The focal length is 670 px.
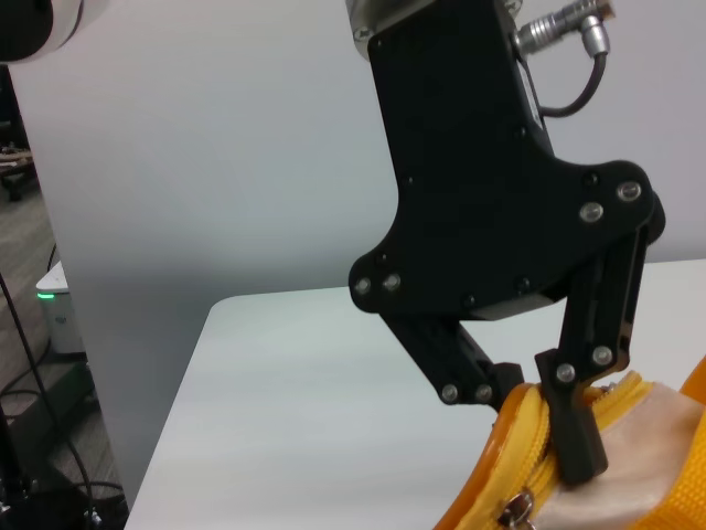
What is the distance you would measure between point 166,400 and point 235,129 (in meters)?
0.353

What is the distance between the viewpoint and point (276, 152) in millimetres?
718

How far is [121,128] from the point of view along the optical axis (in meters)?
0.703

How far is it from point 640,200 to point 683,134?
631 mm

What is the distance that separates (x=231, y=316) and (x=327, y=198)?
167mm

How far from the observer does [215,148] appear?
71.4 centimetres

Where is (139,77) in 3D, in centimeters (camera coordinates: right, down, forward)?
(-22.4, -19.1, 68.4)

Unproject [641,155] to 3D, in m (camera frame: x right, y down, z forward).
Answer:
(0.303, -0.120, 0.727)

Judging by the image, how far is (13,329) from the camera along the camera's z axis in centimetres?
224.3

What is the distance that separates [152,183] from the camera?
0.726 metres

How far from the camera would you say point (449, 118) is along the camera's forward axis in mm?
183

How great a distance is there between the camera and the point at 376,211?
2.449 feet

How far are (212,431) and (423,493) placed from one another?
176 mm

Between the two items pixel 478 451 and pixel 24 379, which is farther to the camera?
pixel 24 379

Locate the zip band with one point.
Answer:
(519, 454)

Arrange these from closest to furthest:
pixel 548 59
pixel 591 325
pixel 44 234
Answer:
pixel 591 325
pixel 548 59
pixel 44 234

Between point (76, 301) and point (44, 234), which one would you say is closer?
point (76, 301)

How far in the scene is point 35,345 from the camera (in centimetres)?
212.4
